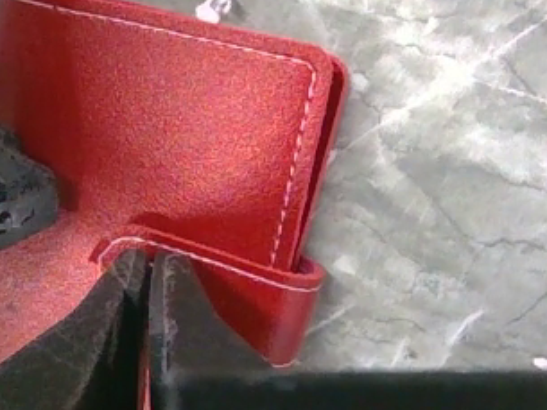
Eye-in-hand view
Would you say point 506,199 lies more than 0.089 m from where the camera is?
yes

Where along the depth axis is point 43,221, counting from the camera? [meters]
approximately 0.155 m

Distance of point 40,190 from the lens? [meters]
approximately 0.150 m

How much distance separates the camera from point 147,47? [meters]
approximately 0.148 m

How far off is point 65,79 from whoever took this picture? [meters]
approximately 0.153 m

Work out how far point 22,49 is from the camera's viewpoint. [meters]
approximately 0.155 m

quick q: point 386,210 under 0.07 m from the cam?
no

